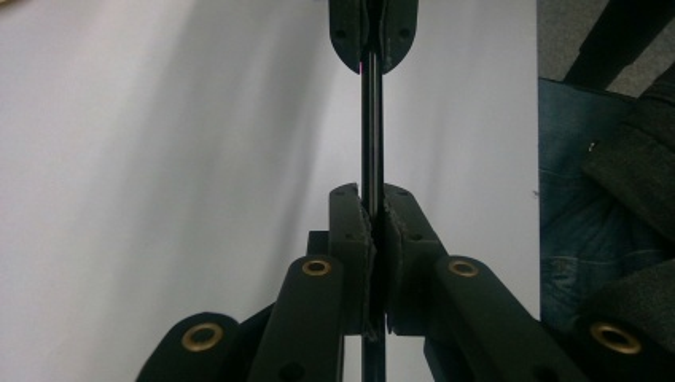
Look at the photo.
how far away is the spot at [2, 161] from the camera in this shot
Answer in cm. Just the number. 17.3
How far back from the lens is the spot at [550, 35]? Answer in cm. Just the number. 110.7
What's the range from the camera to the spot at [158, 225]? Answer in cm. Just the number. 16.4
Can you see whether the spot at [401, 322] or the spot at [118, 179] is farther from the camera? spot at [118, 179]
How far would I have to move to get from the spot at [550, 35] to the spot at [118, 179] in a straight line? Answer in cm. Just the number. 132.4
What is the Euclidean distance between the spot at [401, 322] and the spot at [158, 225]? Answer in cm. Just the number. 13.2
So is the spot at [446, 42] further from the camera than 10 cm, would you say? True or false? True
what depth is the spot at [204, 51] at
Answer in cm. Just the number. 19.4
